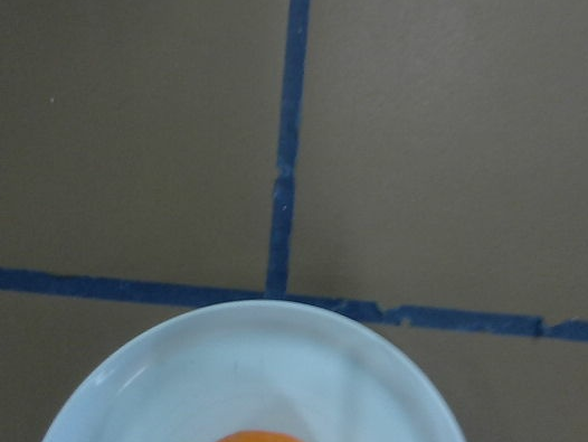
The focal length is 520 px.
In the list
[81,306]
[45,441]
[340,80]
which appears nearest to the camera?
[45,441]

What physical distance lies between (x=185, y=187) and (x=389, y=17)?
0.131 meters

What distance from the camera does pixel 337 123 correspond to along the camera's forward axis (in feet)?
0.813

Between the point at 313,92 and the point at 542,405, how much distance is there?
18.1cm

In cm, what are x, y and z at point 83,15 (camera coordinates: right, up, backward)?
(-10.1, 9.8, -24.5)

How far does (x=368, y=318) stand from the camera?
9.41 inches

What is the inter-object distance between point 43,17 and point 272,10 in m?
0.109

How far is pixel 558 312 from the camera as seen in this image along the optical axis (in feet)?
0.807

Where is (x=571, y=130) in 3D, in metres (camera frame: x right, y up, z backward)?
(0.137, 0.045, -0.257)

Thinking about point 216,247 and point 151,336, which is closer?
point 151,336

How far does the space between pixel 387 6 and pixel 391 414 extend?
19.4 cm

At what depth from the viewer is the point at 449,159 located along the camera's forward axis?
0.251 meters

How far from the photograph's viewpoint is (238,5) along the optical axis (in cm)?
25.1

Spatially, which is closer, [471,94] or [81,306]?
[81,306]

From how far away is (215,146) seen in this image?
0.795 feet

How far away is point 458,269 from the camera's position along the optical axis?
0.804 ft

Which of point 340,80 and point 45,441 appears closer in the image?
point 45,441

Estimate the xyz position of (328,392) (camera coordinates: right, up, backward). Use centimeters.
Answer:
(1.5, -7.5, -22.8)

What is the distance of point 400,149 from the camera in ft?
0.817

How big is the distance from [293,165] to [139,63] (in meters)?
0.088

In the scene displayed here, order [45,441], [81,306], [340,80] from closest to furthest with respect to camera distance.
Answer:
[45,441]
[81,306]
[340,80]

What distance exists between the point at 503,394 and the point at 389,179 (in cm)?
11.2

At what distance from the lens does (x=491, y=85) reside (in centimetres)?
25.6
